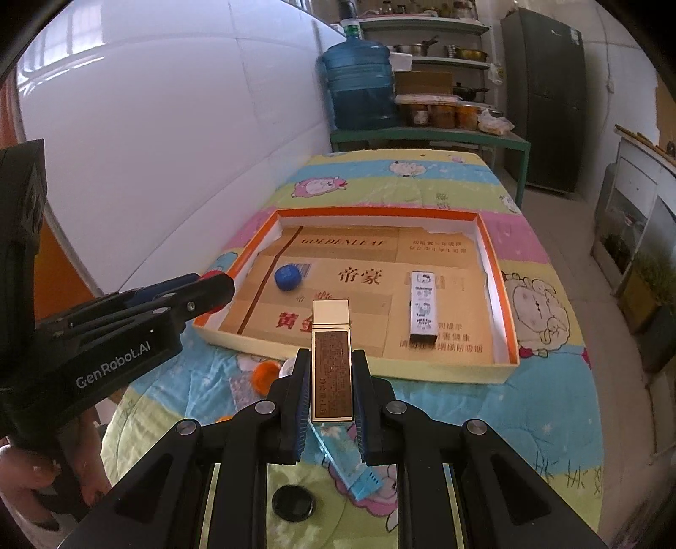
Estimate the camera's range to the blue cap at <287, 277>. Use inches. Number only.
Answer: 11.4
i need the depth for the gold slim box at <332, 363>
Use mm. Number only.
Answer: 113
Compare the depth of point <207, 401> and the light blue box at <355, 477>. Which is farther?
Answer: point <207, 401>
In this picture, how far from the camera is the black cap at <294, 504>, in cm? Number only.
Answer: 13.3
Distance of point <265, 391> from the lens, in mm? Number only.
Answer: 205
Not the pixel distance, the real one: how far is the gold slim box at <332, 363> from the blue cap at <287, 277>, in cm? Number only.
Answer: 18.9
